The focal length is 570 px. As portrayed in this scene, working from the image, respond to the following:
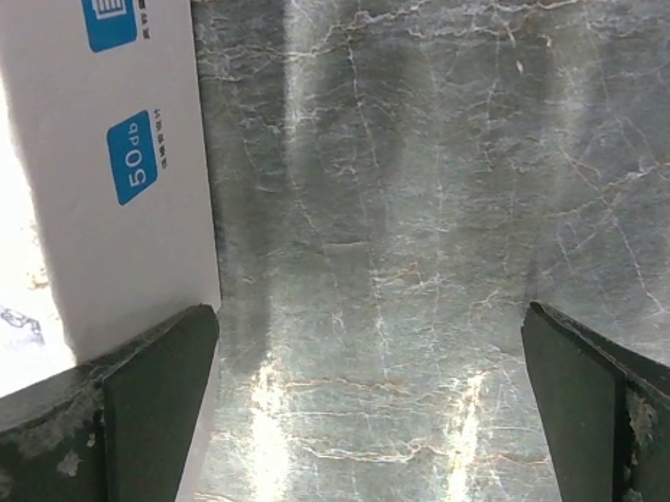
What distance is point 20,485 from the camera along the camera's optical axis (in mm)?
74

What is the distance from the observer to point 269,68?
134mm

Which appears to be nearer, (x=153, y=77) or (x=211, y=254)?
(x=153, y=77)

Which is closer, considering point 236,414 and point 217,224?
point 217,224

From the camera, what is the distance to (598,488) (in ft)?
0.33

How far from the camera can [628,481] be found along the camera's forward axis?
0.09 meters

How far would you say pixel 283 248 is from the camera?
158 mm

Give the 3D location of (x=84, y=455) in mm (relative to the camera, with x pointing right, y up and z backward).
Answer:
(-38, -31, -89)

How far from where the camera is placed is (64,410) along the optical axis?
0.09 metres

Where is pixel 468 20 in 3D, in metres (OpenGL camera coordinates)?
(0.029, 0.050, -0.120)

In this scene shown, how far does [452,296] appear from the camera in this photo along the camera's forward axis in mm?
154

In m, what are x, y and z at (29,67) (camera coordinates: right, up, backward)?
(-0.048, 0.029, -0.091)

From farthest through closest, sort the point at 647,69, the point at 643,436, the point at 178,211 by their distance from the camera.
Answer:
the point at 178,211
the point at 647,69
the point at 643,436

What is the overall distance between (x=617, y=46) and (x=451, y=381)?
101mm

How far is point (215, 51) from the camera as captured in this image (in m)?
0.14

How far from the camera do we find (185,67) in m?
0.13

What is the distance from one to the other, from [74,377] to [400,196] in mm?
83

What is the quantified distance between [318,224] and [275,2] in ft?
0.18

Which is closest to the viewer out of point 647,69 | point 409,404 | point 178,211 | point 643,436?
point 643,436

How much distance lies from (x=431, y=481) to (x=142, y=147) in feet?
0.46

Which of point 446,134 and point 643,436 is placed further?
point 446,134

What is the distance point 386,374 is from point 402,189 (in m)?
0.06

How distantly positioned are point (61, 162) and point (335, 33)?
64 mm
